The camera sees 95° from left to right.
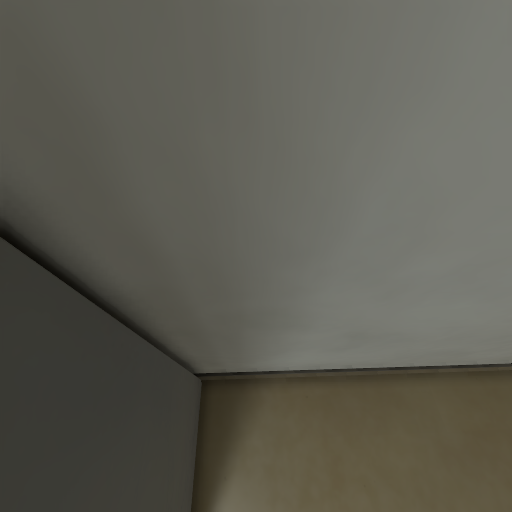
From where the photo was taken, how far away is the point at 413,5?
3.04 inches

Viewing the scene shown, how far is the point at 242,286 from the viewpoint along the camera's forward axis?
0.244 m

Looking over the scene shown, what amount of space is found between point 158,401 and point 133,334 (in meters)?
0.166

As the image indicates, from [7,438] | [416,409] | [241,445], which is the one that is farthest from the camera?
[416,409]

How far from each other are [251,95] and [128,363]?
33.2 centimetres

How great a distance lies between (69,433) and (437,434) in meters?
0.988

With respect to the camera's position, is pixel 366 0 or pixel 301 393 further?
pixel 301 393

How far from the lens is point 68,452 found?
0.200 m

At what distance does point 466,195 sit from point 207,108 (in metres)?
0.162

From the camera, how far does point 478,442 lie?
2.381ft

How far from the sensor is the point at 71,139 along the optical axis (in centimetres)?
11.0

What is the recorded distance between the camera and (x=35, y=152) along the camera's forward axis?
115 mm

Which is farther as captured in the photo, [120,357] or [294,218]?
[120,357]

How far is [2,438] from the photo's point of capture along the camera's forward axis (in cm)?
14.7

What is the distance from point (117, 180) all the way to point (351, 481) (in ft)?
3.074

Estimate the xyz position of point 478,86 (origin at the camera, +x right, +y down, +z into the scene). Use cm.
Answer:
(9.2, -7.0, 9.8)

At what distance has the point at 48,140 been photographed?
0.110 meters

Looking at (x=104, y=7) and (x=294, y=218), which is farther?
(x=294, y=218)

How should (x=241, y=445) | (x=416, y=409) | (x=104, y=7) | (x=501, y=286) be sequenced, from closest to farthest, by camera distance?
1. (x=104, y=7)
2. (x=501, y=286)
3. (x=241, y=445)
4. (x=416, y=409)

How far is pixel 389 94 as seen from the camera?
9.9cm

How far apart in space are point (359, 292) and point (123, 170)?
0.819 feet

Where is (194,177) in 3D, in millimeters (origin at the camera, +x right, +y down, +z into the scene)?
(-34, -43, 130)

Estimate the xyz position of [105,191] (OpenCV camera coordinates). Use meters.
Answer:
(-0.087, -0.037, 0.136)
